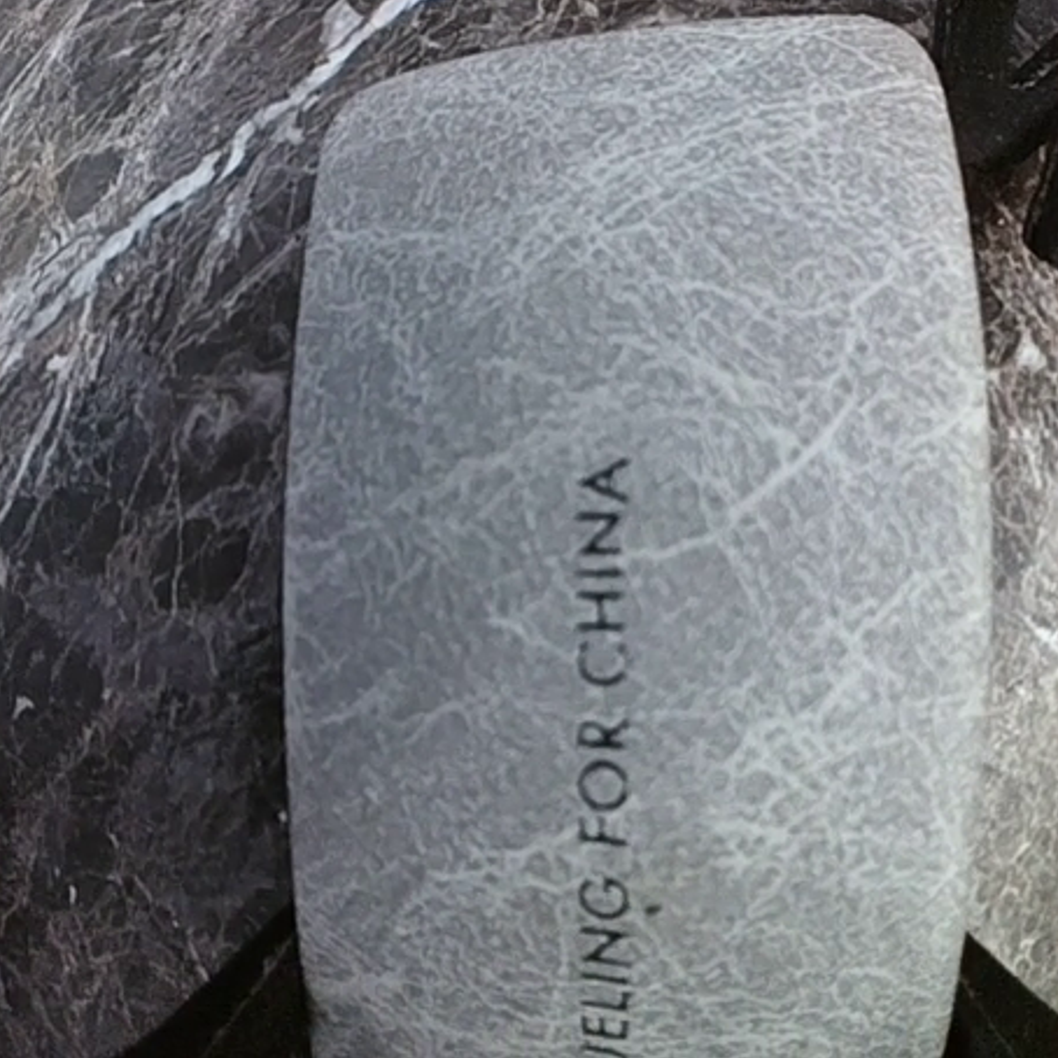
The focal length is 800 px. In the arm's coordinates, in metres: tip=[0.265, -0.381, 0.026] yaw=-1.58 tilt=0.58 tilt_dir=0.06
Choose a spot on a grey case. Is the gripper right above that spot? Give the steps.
Grey case: pixel (637, 490)
Going straight down, the gripper lands at: (603, 927)
Offset right in the picture ≈ 0.005 m
Offset up in the picture ≈ 0.050 m
Picture right, in the arm's axes = (cos(yaw), sin(yaw)) = (cos(-1.58), sin(-1.58)) = (-0.009, -1.000)
Picture up, in the arm's axes = (-sin(yaw), cos(yaw)) = (1.000, -0.009)
Move = offset right · picture right + offset up · picture up = 0.005 · (-0.009, -1.000) + 0.050 · (1.000, -0.009) = (0.050, -0.005) m
Goal = tip + move = (0.265, -0.381) + (0.050, -0.005) = (0.315, -0.386) m
Length of the move = √(0.050² + (-0.005)²) = 0.050 m
Lined up (within 0.02 m)? 0.050 ≥ 0.02, so no
